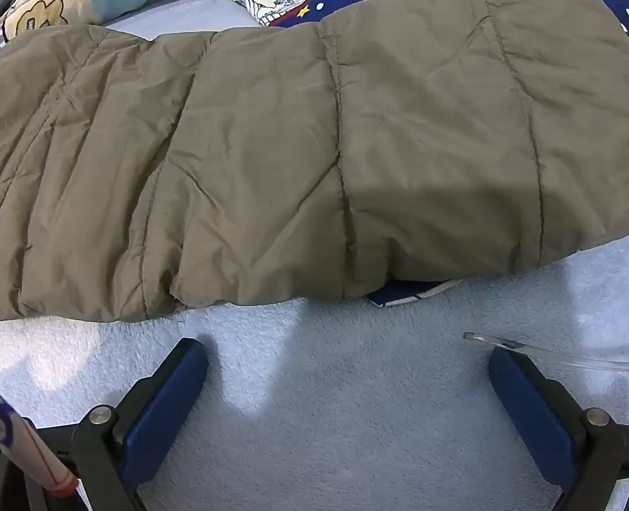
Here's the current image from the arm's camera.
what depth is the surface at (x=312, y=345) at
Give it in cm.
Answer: 12.5 centimeters
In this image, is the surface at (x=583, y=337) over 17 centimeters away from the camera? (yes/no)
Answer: no
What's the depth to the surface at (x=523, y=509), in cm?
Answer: 7.8 centimeters
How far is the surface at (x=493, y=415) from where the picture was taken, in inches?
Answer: 4.0 inches
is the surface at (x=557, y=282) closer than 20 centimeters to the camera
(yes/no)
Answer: yes
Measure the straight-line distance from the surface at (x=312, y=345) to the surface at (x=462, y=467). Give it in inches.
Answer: 2.8 inches
